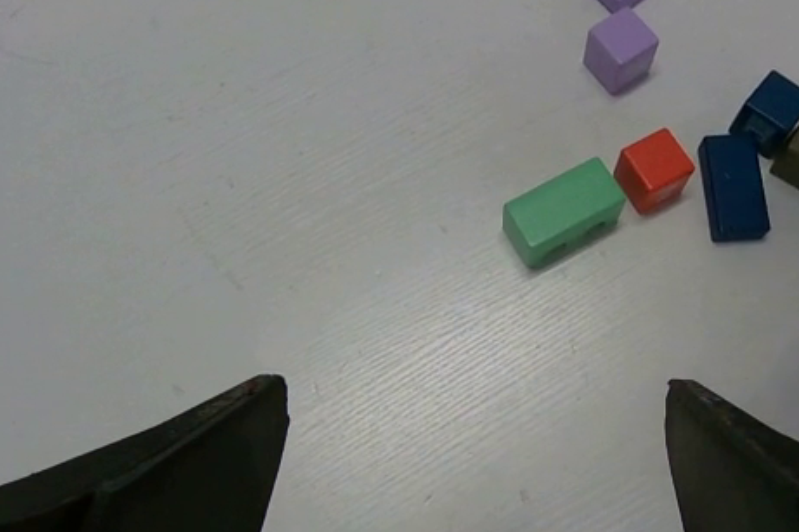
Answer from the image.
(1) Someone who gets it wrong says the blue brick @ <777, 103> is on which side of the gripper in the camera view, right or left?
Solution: left
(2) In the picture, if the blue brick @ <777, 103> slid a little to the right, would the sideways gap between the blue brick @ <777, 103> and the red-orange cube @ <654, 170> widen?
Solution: yes
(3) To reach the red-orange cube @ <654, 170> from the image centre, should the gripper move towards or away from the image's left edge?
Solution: away from
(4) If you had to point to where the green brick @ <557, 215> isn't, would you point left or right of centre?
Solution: left
